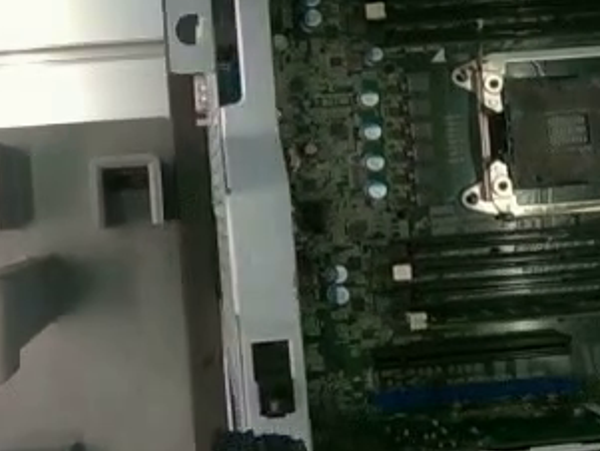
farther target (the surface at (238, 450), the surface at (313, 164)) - The surface at (313, 164)
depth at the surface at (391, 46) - 36.4cm
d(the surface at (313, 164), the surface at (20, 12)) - 15.7cm
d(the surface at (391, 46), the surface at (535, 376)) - 16.4cm
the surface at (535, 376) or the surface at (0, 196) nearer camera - The surface at (0, 196)
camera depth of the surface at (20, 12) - 35.7cm
